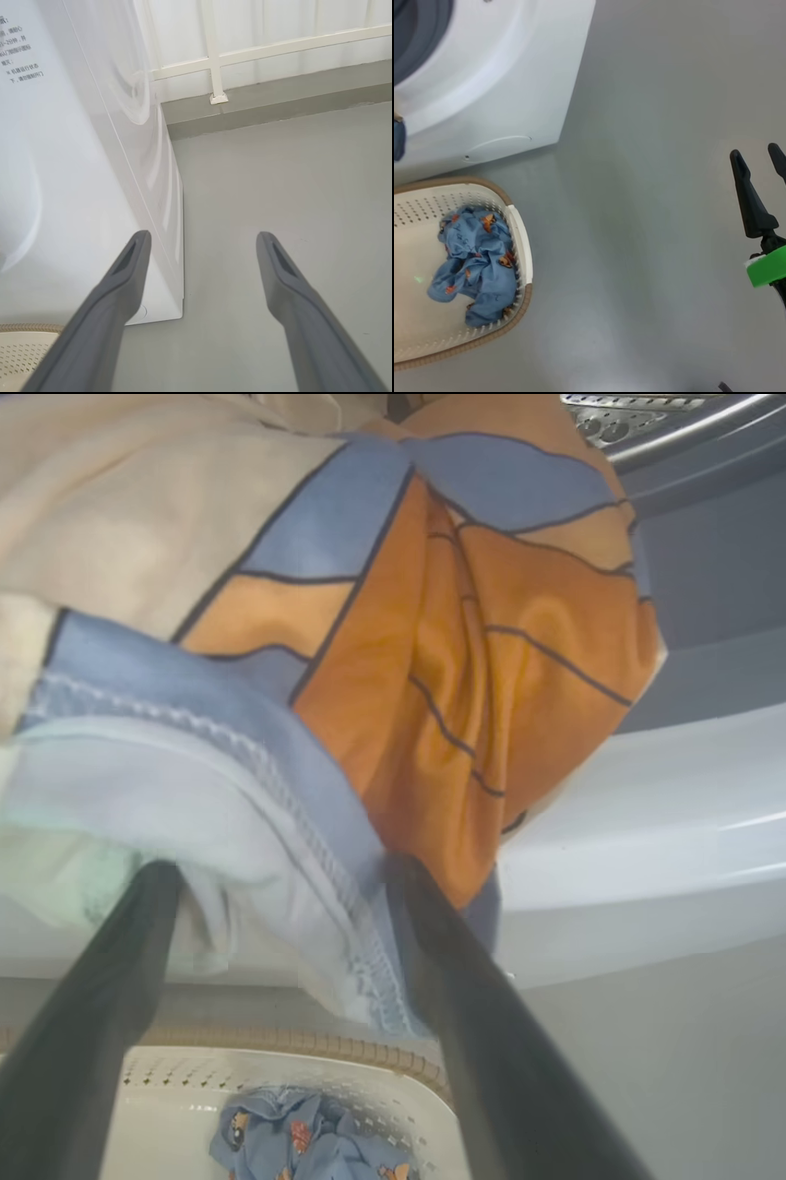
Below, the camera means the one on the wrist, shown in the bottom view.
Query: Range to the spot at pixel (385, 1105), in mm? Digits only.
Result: 298
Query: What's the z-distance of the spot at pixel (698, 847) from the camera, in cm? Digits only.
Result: 19.7
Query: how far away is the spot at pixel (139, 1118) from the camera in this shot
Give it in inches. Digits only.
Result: 12.0
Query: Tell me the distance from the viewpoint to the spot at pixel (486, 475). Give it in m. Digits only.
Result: 0.110
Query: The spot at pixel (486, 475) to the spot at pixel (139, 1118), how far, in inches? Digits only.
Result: 14.7
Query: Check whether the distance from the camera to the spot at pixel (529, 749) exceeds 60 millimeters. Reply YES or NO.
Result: YES
